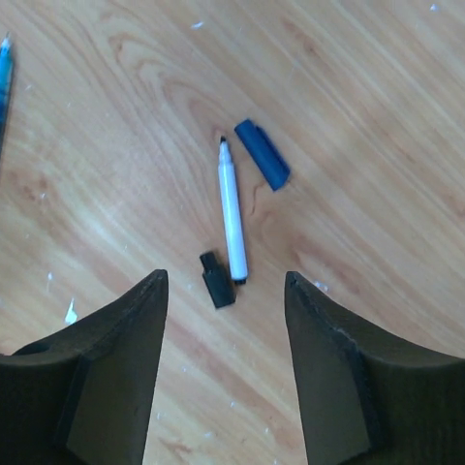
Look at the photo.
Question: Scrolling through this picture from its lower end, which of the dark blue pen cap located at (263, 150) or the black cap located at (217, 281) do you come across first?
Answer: The black cap

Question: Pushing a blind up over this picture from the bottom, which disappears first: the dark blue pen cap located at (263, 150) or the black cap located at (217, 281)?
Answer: The black cap

